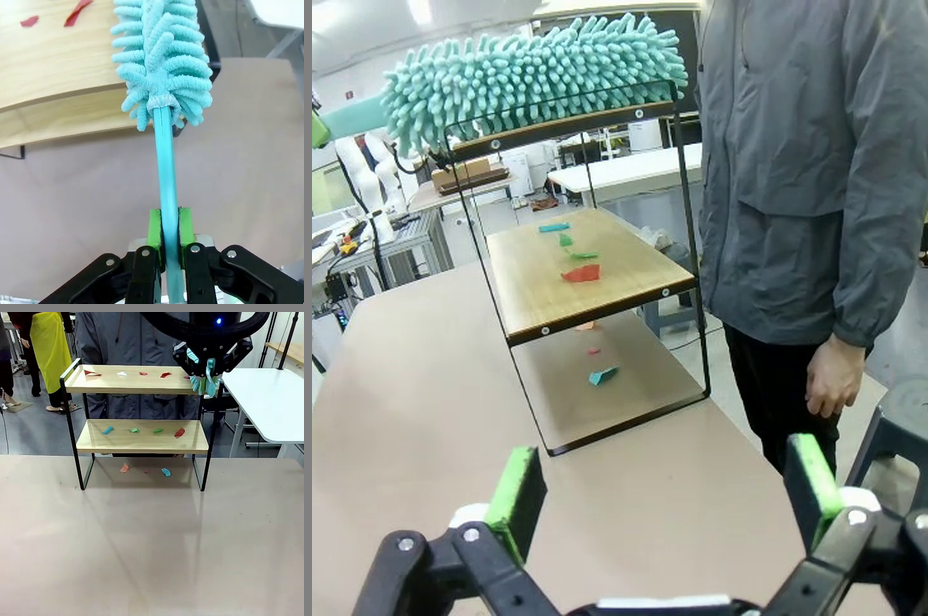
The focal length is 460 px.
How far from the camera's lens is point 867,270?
47.5 cm

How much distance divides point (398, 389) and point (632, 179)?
4.751 feet

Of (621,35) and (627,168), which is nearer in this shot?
(621,35)

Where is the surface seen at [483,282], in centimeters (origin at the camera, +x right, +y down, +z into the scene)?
(-31.4, -5.8, 103.0)

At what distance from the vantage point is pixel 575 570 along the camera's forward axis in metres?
0.36

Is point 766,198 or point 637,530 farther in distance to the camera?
point 766,198

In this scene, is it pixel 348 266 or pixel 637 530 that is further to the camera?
pixel 348 266

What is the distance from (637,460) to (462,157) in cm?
34.7

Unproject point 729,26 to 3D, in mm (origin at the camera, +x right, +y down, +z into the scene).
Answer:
(153, -410, 570)

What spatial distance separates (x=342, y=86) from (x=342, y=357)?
234.18 inches

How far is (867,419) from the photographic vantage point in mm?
1499

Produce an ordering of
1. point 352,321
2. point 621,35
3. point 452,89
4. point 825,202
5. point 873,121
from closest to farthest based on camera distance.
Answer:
point 452,89 < point 621,35 < point 873,121 < point 825,202 < point 352,321

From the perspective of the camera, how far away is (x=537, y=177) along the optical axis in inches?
245.09

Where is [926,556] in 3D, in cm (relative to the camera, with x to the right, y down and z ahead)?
(6.3, 5.2, 7.1)

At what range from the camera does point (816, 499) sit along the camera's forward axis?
0.328ft

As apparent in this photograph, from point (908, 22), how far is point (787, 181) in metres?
0.26

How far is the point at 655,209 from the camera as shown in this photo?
3.33 meters

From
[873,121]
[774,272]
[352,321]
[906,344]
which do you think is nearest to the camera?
[873,121]

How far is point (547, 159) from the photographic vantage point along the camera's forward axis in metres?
6.07

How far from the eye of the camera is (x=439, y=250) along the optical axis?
2.75 metres

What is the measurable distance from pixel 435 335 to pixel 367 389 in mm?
178

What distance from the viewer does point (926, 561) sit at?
7.0cm

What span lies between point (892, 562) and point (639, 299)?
1.285 ft
